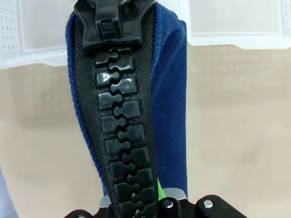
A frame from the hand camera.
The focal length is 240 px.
What depth does the camera see the pouch at x=172, y=112 at?
(a) 137 mm
(b) 65 mm
(c) 609 mm
(d) 289 mm
Answer:
a
What depth does the camera see the spot at pixel x=52, y=75 at?
(a) 687 mm
(b) 307 mm
(c) 205 mm
(d) 459 mm
Answer:
b
What depth does the camera see the spot at pixel x=280, y=67 at?
(a) 178 mm
(b) 87 mm
(c) 364 mm
Answer:
c
What depth does the camera see the spot at pixel x=223, y=128 at?
(a) 370 mm
(b) 229 mm
(c) 142 mm
Answer:
a
